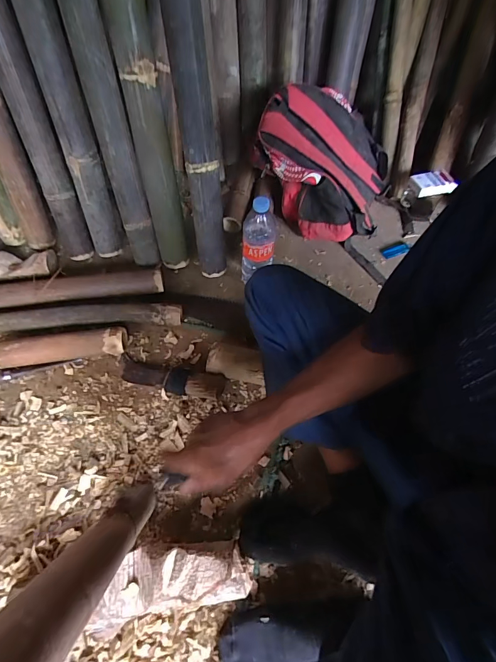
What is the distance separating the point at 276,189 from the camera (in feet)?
3.00

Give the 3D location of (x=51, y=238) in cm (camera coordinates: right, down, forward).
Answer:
(-47.4, -22.2, 88.8)

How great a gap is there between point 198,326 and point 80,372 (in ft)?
0.85

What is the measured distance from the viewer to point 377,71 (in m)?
1.05

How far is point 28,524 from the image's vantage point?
0.60 metres

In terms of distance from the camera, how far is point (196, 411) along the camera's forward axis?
712 millimetres

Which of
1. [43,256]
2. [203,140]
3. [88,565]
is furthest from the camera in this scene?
[43,256]

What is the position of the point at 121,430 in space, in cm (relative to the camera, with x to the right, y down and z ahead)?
(-23.8, 18.8, 69.3)

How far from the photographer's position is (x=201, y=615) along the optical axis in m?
0.54

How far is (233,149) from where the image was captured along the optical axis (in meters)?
1.05

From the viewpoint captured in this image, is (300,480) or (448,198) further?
(448,198)

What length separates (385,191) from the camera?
989 mm

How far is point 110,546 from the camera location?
1.171ft

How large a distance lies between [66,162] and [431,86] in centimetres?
90.9

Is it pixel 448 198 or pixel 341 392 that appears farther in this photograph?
pixel 448 198

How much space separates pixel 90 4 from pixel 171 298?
529mm

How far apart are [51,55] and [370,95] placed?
881 millimetres

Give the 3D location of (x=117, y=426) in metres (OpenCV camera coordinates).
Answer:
(-0.247, 0.180, 0.697)

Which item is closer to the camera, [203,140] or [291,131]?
[203,140]

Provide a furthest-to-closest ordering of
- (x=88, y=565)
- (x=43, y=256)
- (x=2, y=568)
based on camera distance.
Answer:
(x=43, y=256) > (x=2, y=568) > (x=88, y=565)

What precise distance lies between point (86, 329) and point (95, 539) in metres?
0.52

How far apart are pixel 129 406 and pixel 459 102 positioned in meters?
1.04

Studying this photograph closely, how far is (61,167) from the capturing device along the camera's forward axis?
2.533ft
